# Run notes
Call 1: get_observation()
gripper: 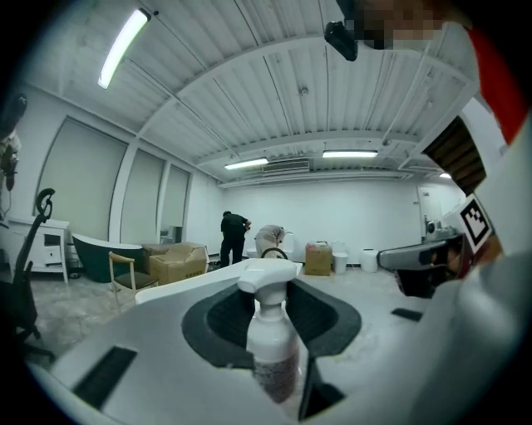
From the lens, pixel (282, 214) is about 3.78 metres away.
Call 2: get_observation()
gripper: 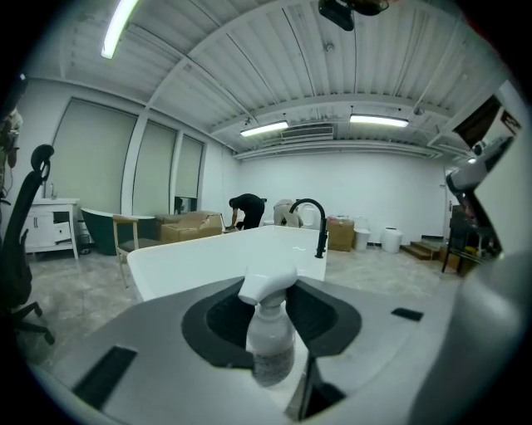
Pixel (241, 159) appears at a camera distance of 4.23 metres.
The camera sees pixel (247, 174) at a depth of 4.20 metres.
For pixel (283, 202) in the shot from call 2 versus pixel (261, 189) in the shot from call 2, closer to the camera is pixel (283, 202) in the shot from call 2.
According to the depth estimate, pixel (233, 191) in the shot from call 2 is 4.16 metres from the camera.
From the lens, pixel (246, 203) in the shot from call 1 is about 4.24 metres away.
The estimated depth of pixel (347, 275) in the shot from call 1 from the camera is 2.37 metres.
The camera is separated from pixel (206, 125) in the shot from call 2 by 2.74 metres.
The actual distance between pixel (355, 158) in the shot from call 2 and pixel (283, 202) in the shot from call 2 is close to 2.57 metres.
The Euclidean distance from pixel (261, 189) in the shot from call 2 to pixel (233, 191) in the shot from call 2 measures 0.99 metres.
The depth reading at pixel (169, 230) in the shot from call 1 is 2.70 metres.
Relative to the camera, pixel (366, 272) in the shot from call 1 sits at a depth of 2.33 metres.
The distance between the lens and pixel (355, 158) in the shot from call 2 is 2.80 metres.
